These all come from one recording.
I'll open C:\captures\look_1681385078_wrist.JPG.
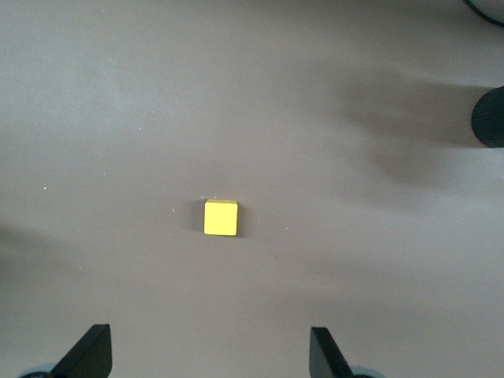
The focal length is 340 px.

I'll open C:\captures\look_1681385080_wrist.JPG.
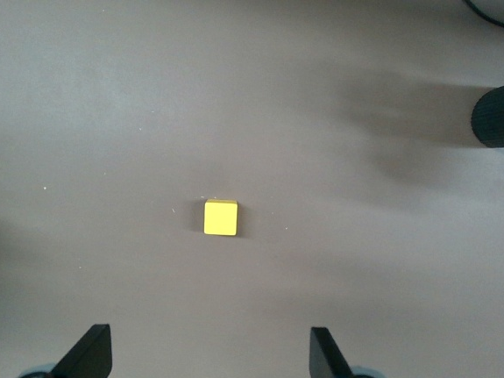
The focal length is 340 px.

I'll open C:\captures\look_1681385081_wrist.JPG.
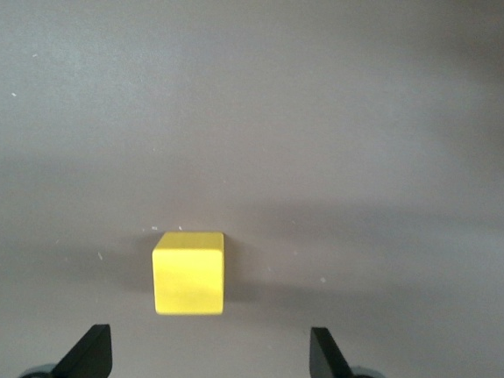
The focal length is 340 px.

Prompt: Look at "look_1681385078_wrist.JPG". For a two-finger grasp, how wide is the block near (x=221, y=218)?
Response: A grasp on the block near (x=221, y=218) requires a jaw opening of about 50 mm.

